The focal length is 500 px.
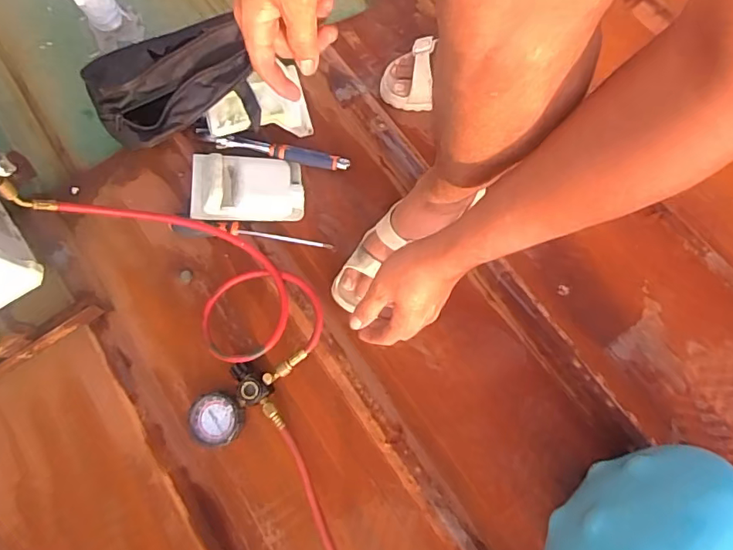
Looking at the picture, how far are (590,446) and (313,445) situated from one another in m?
0.371

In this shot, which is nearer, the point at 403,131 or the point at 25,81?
the point at 403,131

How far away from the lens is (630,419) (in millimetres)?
679

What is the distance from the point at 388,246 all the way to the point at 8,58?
81.8cm

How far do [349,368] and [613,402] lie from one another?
0.361 metres

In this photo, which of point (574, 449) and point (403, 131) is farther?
point (403, 131)

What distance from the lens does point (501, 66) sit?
316mm

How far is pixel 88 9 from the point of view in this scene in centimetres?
84.6

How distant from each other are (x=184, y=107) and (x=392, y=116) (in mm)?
324

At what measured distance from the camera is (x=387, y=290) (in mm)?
495

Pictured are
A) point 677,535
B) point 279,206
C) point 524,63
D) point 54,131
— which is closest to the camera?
point 524,63

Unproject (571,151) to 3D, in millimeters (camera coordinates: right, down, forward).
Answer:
(144, -86, 354)

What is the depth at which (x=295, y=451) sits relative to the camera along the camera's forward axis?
2.218ft

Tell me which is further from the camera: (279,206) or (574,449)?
(279,206)

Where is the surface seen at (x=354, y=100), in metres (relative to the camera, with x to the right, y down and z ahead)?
(-0.021, -0.291, 0.839)

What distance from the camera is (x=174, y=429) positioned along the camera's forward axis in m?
0.698

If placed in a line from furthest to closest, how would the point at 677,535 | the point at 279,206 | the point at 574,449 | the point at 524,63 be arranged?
the point at 279,206 → the point at 574,449 → the point at 677,535 → the point at 524,63

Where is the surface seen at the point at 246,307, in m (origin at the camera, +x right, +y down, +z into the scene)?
(-0.178, 0.047, 0.744)

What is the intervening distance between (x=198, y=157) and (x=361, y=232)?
0.277 m

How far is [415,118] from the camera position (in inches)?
32.69

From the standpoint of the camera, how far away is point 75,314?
0.712 m

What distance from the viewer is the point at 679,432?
674mm

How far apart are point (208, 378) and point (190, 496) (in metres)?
0.160
